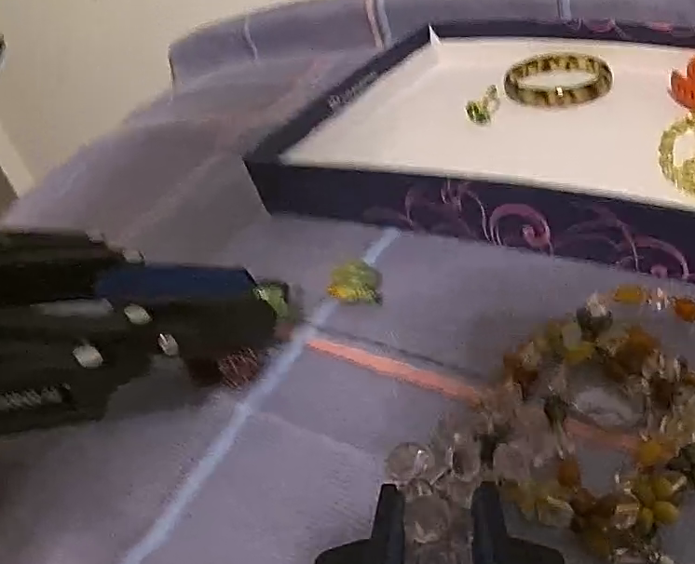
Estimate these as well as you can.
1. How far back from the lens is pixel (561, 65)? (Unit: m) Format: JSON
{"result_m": 0.317}
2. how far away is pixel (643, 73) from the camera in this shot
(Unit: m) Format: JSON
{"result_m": 0.286}
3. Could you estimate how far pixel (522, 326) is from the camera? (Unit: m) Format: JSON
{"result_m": 0.179}
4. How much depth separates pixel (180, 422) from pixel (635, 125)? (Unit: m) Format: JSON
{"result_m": 0.050}
